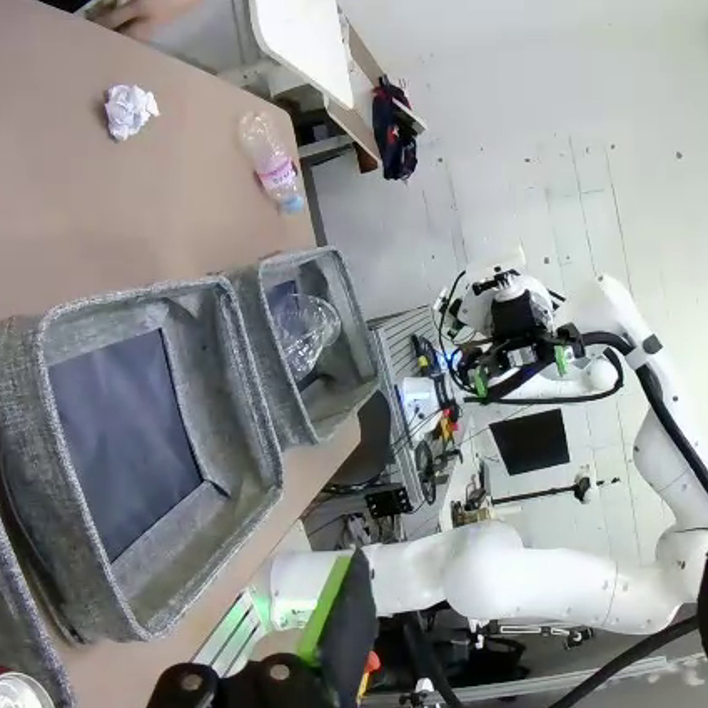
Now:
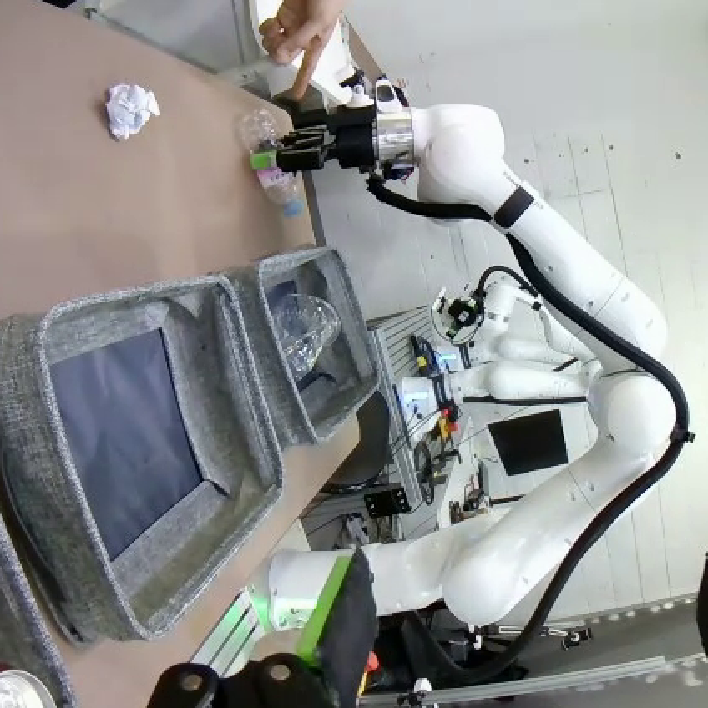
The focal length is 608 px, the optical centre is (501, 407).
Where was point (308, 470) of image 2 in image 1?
[308, 470]
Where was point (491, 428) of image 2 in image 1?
[492, 427]
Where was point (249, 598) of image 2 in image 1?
[250, 599]
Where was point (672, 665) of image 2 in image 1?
[673, 665]
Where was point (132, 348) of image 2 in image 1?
[132, 349]
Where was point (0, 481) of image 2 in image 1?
[0, 483]
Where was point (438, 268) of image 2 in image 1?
[439, 267]
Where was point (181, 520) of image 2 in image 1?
[181, 521]
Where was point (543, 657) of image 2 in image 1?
[545, 656]
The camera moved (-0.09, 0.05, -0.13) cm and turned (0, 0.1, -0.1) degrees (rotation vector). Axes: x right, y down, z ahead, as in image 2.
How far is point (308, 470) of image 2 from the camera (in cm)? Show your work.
Match in image 1: (308, 470)
Lens distortion: too large to triangulate
Estimated depth ≈ 81.0 cm
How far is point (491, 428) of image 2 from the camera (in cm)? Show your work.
Match in image 1: (492, 427)
Lens distortion: small
With the camera's turn undone = (492, 427) rotated by (0, -0.1, 0.1) degrees = (491, 427)
Parallax in y = 427 − 428 = -1 px, too small to triangulate
Estimated depth ≈ 291.4 cm
